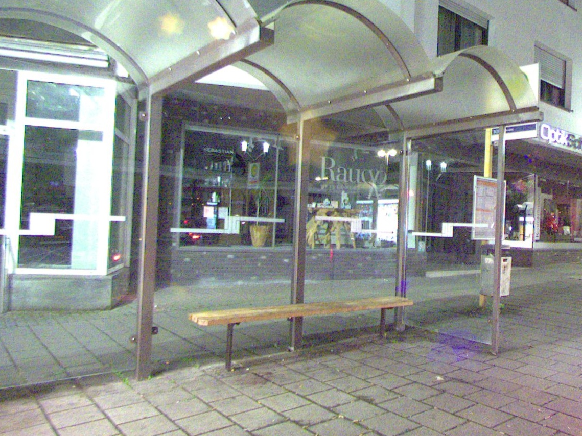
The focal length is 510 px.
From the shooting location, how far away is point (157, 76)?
13.5ft

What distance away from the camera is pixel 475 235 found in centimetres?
696

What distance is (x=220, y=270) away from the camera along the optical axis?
927cm

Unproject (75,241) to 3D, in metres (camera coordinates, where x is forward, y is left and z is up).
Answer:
(7.30, 2.89, -0.31)

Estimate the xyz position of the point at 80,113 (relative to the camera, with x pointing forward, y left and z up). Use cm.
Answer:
(727, 282, 137)

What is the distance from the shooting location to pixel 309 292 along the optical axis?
8419 millimetres

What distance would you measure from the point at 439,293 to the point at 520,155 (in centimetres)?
612

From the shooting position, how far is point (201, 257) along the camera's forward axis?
915cm

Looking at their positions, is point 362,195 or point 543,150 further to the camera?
point 362,195

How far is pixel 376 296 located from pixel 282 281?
2.04 m

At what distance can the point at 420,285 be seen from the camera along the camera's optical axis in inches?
368

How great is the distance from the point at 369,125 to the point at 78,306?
6077 mm

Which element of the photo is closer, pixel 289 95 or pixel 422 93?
pixel 422 93

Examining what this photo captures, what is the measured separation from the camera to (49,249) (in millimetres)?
7316

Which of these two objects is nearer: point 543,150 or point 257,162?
point 543,150

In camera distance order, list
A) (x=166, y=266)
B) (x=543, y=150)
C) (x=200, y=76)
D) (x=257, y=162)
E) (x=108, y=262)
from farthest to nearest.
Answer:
(x=257, y=162) > (x=543, y=150) > (x=166, y=266) > (x=108, y=262) > (x=200, y=76)

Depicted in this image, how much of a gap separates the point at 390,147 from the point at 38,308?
7038mm

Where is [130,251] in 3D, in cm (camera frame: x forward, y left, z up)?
(839, 250, -51)

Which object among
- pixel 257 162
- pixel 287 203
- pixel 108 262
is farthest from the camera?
pixel 257 162

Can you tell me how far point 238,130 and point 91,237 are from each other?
346 cm

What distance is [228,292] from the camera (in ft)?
27.5

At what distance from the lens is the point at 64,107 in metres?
8.73

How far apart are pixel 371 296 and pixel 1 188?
1301 cm
